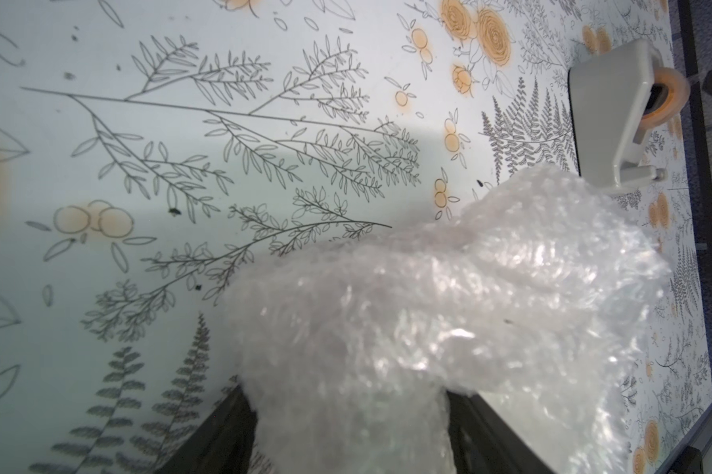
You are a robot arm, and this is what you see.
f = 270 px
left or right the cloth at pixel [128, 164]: Left.
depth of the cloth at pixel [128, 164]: 8.9 cm.
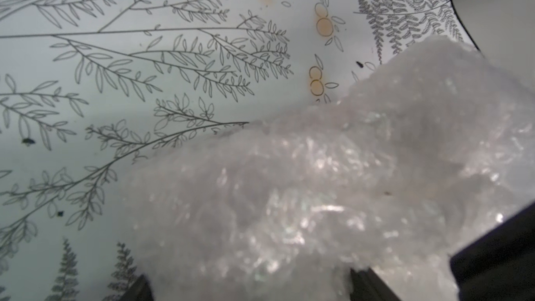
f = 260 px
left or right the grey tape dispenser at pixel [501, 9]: Right.
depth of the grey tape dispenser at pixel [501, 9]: 20.6 cm.
